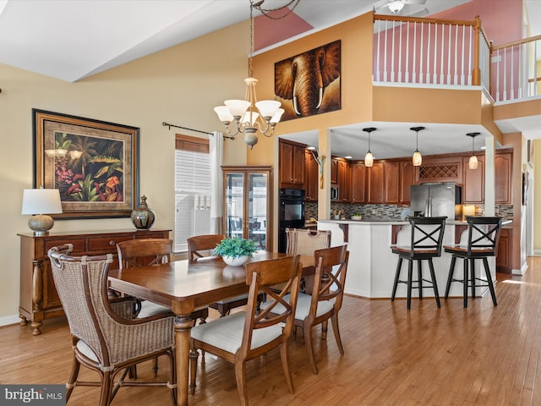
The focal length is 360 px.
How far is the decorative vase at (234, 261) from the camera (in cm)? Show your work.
Edge pixels: (222, 258), (249, 257)
Actual span ≈ 21.8 cm
Apparent span = √((249 − 222)² + (258 − 257)²) = 27 px
Depth = focal length × actual span / apparent span = 360 × 21.8 / 27 = 290.7 cm
